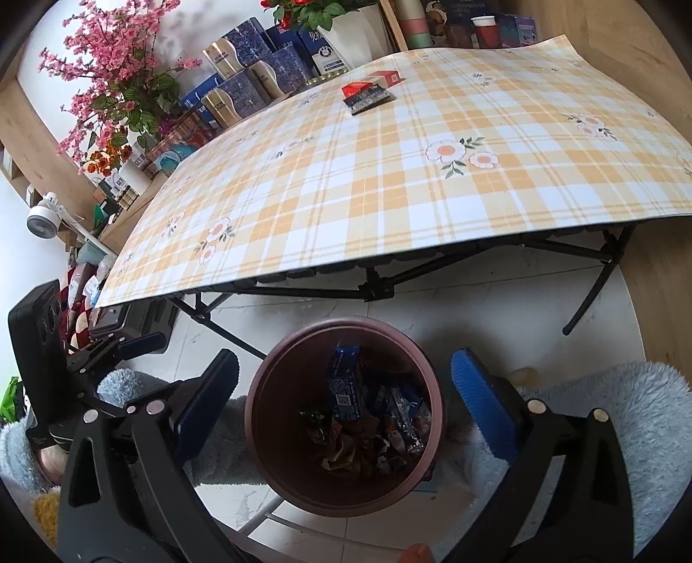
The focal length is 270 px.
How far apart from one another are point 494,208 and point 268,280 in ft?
0.621

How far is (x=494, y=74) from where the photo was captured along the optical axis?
28.9 cm

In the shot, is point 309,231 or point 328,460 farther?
point 328,460

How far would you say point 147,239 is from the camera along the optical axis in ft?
1.403

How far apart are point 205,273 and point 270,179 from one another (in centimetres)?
14.1

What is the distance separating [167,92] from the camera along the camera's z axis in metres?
0.770

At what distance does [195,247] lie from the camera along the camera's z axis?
0.299 m

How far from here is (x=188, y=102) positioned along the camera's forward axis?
0.800 meters

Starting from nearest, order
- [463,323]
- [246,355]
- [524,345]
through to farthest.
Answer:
1. [524,345]
2. [463,323]
3. [246,355]

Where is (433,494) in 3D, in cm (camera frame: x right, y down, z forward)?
(17.6, 44.0, 38.5)

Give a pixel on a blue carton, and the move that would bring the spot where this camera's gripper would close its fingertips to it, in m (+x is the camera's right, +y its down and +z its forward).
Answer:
(346, 390), offset (-0.001, 0.113, 0.203)

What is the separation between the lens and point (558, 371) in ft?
1.445

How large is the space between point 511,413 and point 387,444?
40.4cm

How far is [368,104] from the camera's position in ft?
1.060

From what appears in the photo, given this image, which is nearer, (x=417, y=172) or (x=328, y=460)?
(x=417, y=172)

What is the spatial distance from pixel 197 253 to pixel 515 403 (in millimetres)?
331

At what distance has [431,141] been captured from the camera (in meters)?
0.233

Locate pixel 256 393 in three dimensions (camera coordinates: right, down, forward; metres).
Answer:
(-0.127, 0.163, 0.336)
